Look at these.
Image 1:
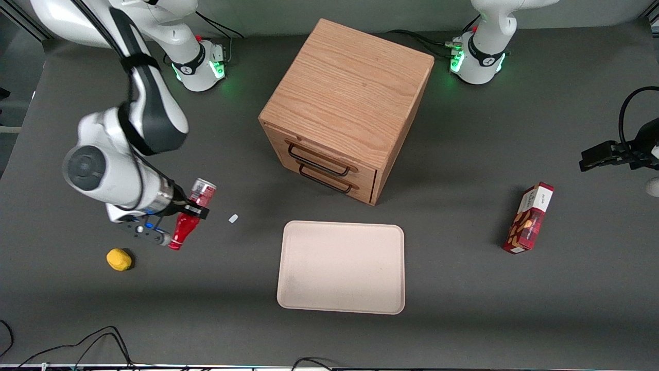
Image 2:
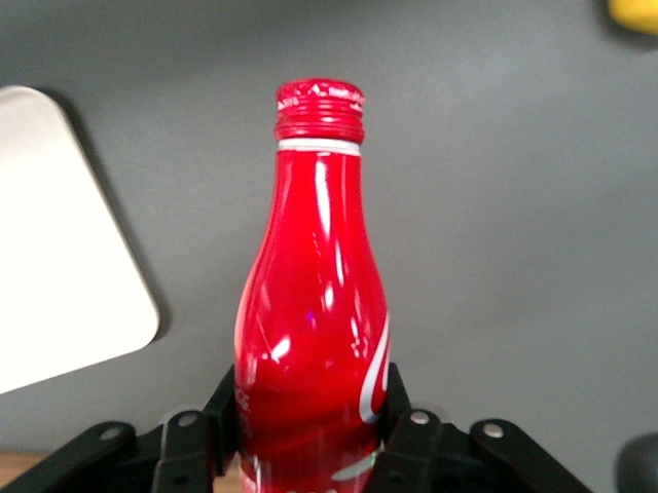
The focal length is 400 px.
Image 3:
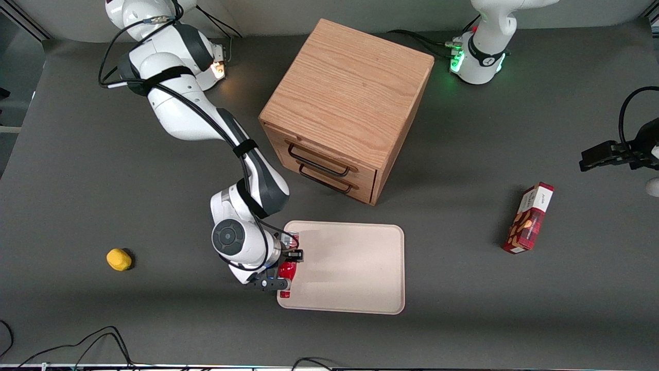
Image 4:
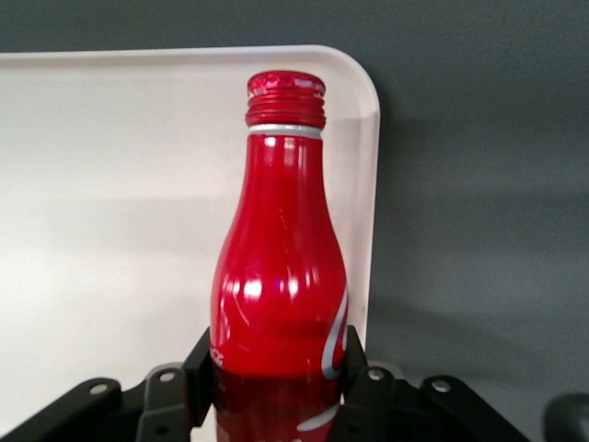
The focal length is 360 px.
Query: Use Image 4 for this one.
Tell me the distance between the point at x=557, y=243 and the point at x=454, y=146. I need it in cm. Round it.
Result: 7cm
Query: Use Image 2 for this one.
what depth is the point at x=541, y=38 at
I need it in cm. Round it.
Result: 35cm
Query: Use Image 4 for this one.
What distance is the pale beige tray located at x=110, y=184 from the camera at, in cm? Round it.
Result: 22cm
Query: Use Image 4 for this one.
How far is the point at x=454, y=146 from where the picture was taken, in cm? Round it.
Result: 18cm
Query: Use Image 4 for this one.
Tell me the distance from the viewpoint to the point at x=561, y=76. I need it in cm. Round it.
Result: 17cm
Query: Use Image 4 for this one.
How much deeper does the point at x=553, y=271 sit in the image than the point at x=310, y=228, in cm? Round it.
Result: 7cm
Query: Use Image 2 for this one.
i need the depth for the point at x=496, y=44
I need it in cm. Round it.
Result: 35cm
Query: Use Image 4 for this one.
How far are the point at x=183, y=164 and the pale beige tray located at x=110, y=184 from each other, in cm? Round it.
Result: 5cm
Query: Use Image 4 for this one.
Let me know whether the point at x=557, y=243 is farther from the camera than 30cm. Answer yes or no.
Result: No
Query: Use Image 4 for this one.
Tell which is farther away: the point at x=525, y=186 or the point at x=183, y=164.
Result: The point at x=183, y=164
